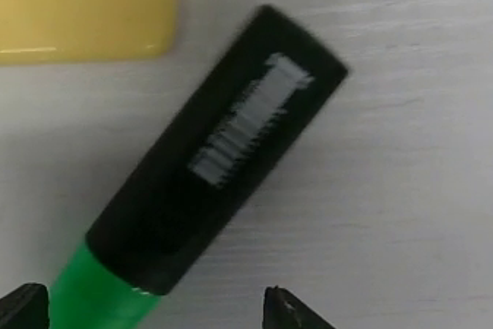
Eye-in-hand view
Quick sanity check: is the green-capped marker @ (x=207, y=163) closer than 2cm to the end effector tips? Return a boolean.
False
